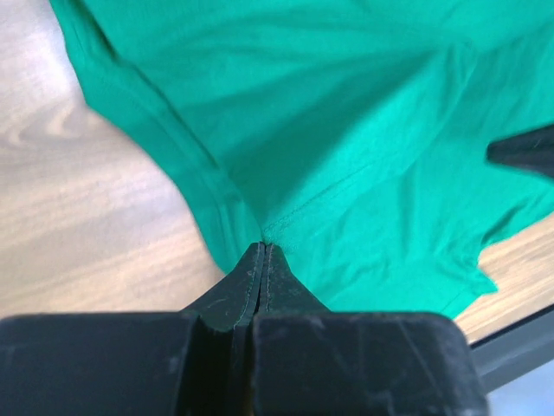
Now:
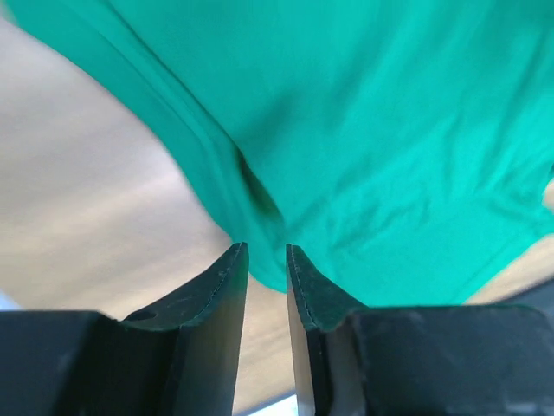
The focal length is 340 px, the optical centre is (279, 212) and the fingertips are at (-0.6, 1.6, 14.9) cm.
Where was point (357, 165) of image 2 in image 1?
[333, 227]
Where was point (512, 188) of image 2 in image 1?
[454, 254]
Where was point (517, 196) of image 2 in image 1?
[458, 261]
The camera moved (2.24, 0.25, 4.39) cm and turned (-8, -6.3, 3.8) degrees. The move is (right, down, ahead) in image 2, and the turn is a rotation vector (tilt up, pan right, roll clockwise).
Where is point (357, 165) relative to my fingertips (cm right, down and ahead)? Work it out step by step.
In image 1: (333, 227)
Lens distortion: small
Corrected for the turn = (333, 227) rotated by (8, 6.3, -3.8) degrees = (372, 174)
Disparity in x = 372 - 357 = 15 px
Pixels from centre = 372 - 279 = 93 px
Depth = (focal length * move right - pixels from centre * move ahead) / disparity = (340 * 2.24 - 93 * 4.39) / 15 = (761.6 - 408.27) / 15 = 353.33 / 15 = 23.6 cm
Right of the camera = (x - centre x) * depth / focal length = (357 - 279) * 23.6 / 340 = 5.4 cm
Down from the camera = (y - centre y) * depth / focal length = (165 - 212) * 23.6 / 340 = -3.3 cm
From the fingertips = (right, down, depth) - fingertips = (5.4, -3.3, 23.6) - (-0.6, 1.6, 14.9) = (6.0, -4.9, 8.7) cm
Between the fingers? no
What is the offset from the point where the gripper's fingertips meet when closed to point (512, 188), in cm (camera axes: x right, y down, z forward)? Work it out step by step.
In image 1: (454, 254)
Lens distortion: small
Corrected for the turn = (454, 254) rotated by (8, 6.3, -3.8) degrees = (504, 194)
Disparity in x = 504 - 512 = -8 px, too small to triangulate
Depth by eye ~ 26.5 cm
Right of the camera ~ 18.5 cm
Down from the camera ~ -1.9 cm
From the fingertips = (right, down, depth) - fingertips = (18.5, -1.9, 26.5) - (-0.6, 1.6, 14.9) = (19.1, -3.5, 11.6) cm
Between the fingers? no
